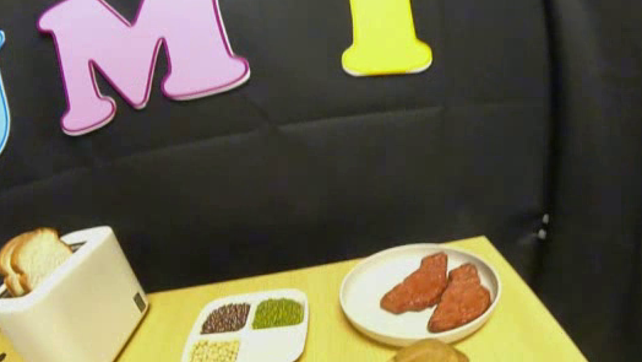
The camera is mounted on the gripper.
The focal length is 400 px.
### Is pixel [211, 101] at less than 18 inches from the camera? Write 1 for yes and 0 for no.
0

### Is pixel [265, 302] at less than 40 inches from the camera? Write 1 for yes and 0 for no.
1

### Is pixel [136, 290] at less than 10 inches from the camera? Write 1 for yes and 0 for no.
0

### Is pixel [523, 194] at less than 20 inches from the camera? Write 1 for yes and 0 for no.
0

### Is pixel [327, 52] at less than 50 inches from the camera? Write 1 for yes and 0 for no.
1

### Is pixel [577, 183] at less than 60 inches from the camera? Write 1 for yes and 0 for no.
1

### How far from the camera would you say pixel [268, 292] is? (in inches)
About 20.7 inches from the camera.

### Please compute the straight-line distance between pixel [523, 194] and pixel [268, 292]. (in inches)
They're about 22.7 inches apart.

